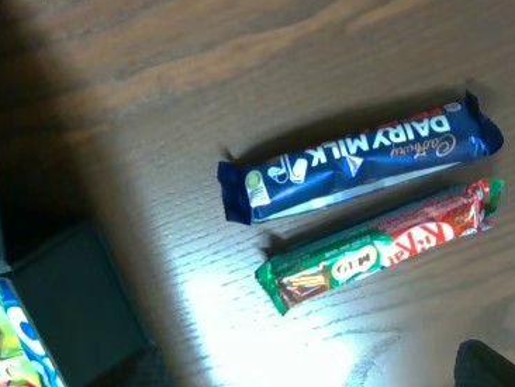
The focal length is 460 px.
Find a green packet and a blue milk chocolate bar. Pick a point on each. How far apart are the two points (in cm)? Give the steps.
Green packet: pixel (341, 259), depth ~ 24.8 cm
Blue milk chocolate bar: pixel (313, 178), depth ~ 23.2 cm
Offset in the image plane ~ 4.6 cm
Depth offset = 24.8 - 23.2 = 1.6 cm
Distance = sqrt(offset in the image plane**2 + depth offset**2) = sqrt(4.6**2 + 1.6**2) = 4.9 cm
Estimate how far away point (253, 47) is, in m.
0.239
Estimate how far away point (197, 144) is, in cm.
25.2
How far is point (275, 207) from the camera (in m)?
0.236
